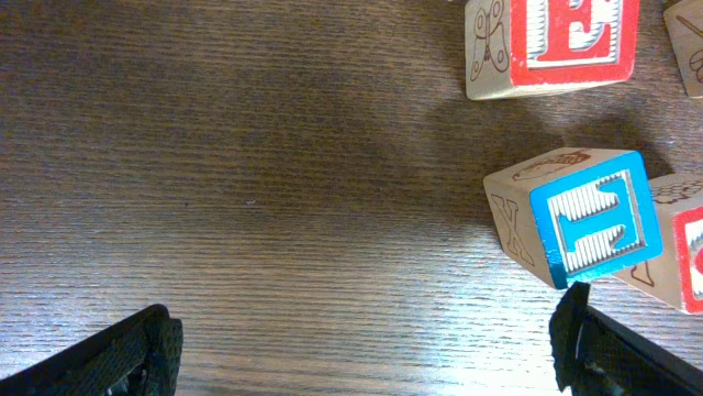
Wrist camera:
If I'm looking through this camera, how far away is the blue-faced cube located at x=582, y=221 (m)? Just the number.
0.092

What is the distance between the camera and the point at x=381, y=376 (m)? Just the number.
0.132

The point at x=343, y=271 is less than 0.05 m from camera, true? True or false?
false

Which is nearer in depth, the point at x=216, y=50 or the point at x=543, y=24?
point at x=543, y=24

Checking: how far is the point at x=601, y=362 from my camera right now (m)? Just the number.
0.070

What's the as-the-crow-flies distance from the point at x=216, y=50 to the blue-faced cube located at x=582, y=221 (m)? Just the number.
0.115

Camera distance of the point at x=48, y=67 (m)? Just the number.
0.109

